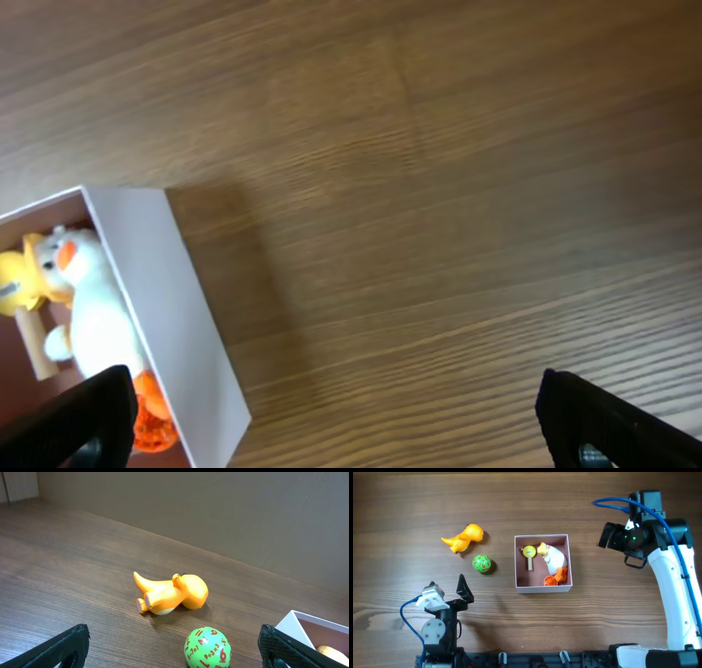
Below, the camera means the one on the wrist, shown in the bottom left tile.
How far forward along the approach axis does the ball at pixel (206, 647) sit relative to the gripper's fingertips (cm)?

That'd be 8.9 centimetres.

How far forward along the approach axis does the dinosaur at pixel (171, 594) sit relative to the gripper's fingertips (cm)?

That'd be 18.0 centimetres.

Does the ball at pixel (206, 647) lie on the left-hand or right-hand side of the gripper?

I'm going with right.

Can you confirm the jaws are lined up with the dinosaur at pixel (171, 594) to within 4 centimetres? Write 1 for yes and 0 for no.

0

